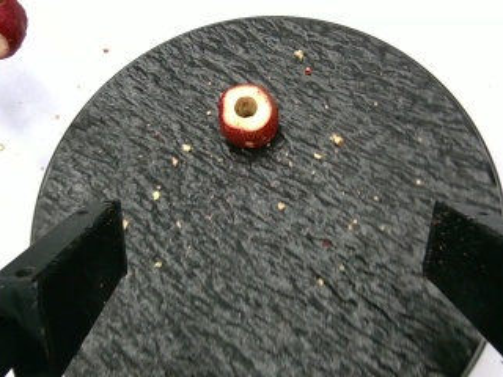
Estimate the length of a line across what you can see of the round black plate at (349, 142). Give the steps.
Actual size ≈ 20.8 cm
Edge pixels: (38, 197), (502, 197)
Apparent size = 502 - 38 = 464 px
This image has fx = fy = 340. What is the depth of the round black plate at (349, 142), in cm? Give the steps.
Depth = focal length * actual size / apparent size = 340 * 20.8 / 464 = 15.2 cm
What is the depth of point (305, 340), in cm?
13.7
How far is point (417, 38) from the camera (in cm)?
19.2
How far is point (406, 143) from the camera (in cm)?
15.6
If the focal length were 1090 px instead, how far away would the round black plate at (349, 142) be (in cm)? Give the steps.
Depth = focal length * actual size / apparent size = 1090 * 20.8 / 464 = 48.9 cm
